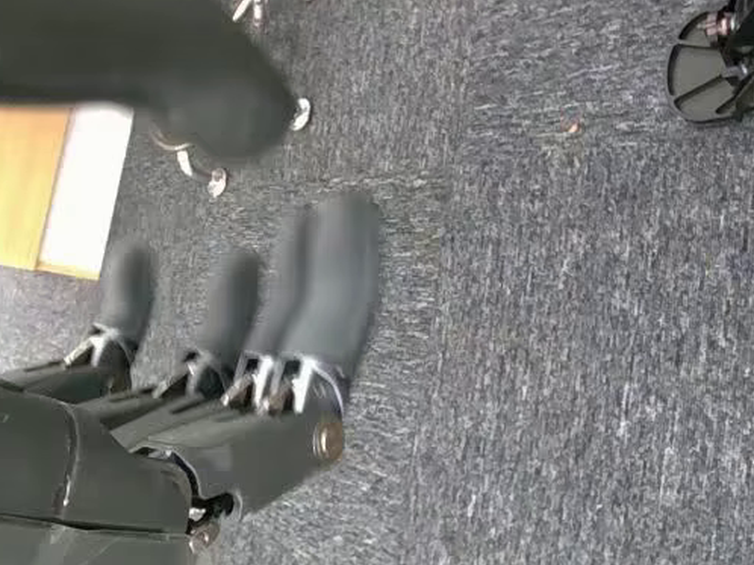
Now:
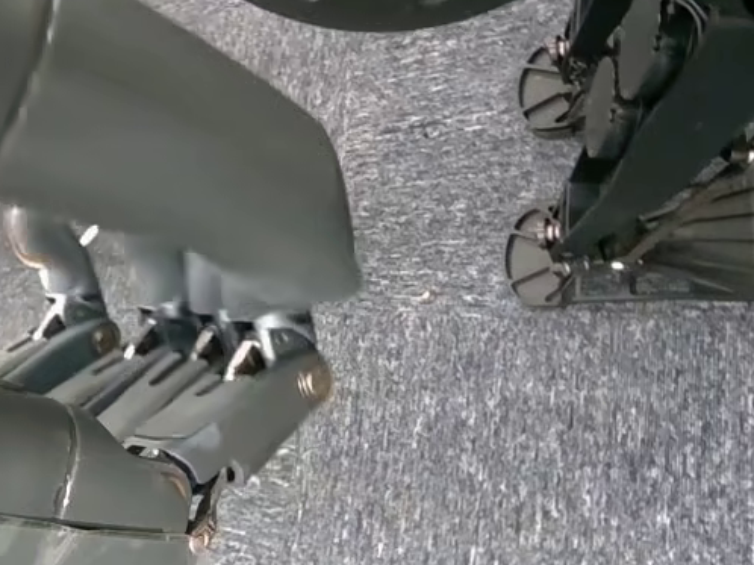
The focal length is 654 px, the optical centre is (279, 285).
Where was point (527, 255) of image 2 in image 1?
[694, 66]
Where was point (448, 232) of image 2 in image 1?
[599, 58]
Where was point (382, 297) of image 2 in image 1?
[523, 139]
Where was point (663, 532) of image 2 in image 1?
out of view
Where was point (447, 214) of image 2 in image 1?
[598, 38]
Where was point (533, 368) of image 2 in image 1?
[699, 192]
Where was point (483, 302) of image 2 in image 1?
[640, 128]
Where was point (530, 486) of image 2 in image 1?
[694, 317]
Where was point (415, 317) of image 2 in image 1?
[561, 154]
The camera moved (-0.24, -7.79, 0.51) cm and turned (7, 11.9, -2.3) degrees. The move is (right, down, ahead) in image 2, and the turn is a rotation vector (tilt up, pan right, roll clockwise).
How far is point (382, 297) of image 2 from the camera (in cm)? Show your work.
Same point in image 1: (523, 139)
Lens distortion: small
Without the rotation = (523, 139) rotated by (-7, -11.9, 2.3) degrees = (378, 233)
Disparity in y = 233 - 297 = -64 px
Pixels from centre = 233 - 285 = -52 px
Depth = (focal length * move down - pixels from centre * move ahead) / disparity = (654 * (-7.79) - (-52) * 0.51) / (-64) = (-5094.66 - (-26.52)) / (-64) = -5068.14 / (-64) = 79.2 cm
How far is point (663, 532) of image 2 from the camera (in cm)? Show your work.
Same point in image 1: out of view, so can't triangulate
Estimated depth ≈ 53.9 cm
